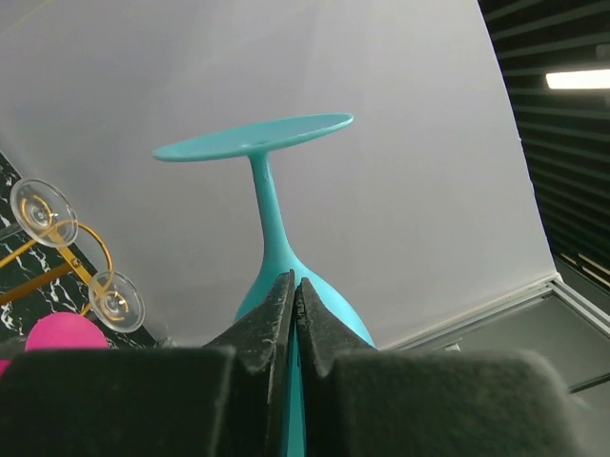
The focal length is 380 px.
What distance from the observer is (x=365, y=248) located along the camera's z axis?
0.841m

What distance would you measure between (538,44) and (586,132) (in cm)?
64.8

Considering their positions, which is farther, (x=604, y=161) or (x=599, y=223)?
(x=599, y=223)

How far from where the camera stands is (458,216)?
0.806 m

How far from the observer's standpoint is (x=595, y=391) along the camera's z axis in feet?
8.513

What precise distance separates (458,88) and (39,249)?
2.874 feet

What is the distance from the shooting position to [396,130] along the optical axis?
74.2cm

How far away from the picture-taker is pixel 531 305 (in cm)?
86.9

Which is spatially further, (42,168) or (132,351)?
(42,168)

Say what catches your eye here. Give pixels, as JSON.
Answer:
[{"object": "stem", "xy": [272, 219]}, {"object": "wire rack", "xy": [96, 251]}]

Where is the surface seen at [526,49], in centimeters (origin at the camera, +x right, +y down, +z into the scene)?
(152.3, -120.7, 245.8)

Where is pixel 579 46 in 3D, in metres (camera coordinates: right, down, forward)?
(1.571, -1.030, 2.058)

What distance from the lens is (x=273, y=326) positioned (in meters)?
0.089

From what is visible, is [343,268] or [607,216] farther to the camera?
[607,216]

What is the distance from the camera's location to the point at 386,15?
0.670 meters

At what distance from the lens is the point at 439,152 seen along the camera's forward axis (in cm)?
75.4

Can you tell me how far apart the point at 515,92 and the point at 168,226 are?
9.734 ft

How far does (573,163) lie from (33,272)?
3.237 m
